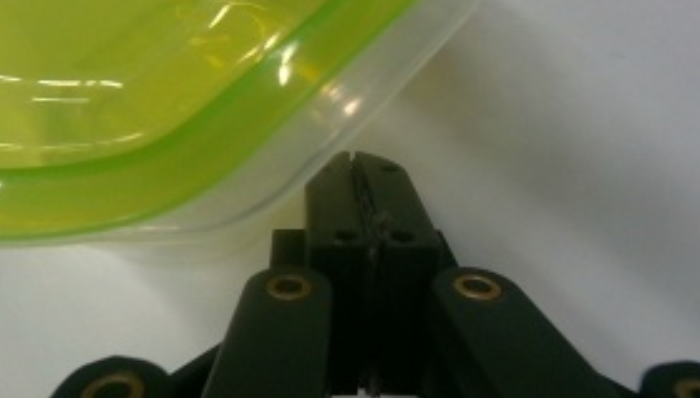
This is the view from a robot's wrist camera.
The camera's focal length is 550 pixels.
How far does the spot at (x=16, y=290) sit from the lidded container at (x=104, y=51)? Answer in metres.
~0.056m.
Depth of the spot at (x=49, y=326) from the viewer? Answer in metres.
~0.108m.
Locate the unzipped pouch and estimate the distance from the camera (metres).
Unzipped pouch not found.
